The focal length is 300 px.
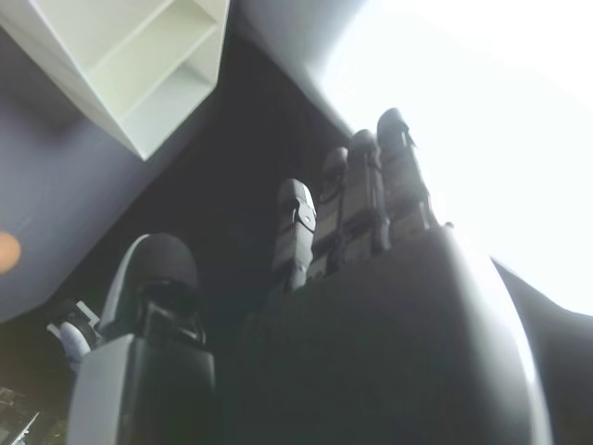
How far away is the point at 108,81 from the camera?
0.22m

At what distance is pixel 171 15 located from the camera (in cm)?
24.0

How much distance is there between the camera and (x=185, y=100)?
34.4 centimetres

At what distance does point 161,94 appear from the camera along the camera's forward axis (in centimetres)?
32.9

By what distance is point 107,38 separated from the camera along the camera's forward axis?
0.523 feet

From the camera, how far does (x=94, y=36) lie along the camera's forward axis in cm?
15.7
